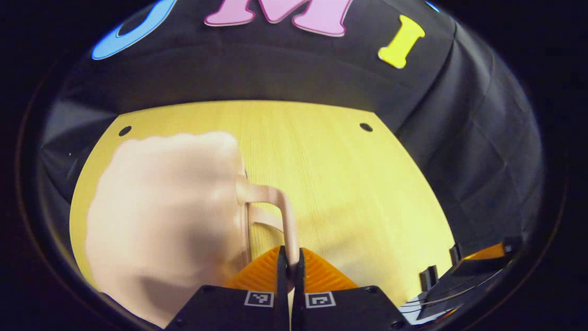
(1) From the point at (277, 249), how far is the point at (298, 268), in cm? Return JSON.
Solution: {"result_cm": 3.2}
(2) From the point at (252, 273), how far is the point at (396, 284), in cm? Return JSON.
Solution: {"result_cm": 31.6}
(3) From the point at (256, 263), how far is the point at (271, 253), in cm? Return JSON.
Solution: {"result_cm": 1.8}
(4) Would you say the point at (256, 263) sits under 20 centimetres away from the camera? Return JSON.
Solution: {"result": true}
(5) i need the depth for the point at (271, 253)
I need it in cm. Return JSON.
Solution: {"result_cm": 11.8}
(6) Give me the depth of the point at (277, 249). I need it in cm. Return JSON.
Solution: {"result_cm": 12.6}
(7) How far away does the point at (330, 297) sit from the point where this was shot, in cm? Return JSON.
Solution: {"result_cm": 5.9}
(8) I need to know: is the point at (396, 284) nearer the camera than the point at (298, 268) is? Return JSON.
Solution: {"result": false}
